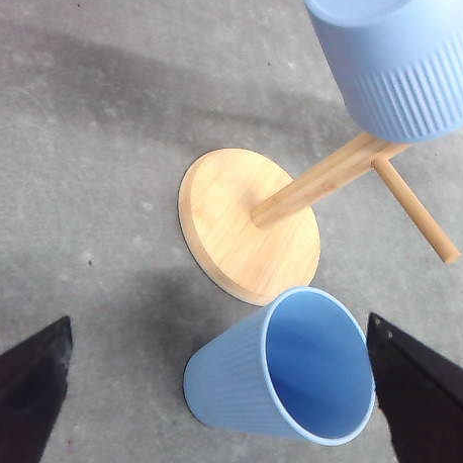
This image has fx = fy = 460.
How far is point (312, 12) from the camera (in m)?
0.184
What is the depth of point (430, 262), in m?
0.559
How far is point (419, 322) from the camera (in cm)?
49.9
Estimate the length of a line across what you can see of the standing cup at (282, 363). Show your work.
Physical size ≈ 7.9 cm
Edge pixels: (271, 433), (295, 288)
Size in the image = √((295 - 271)² + (433 - 288)²) = 147 px
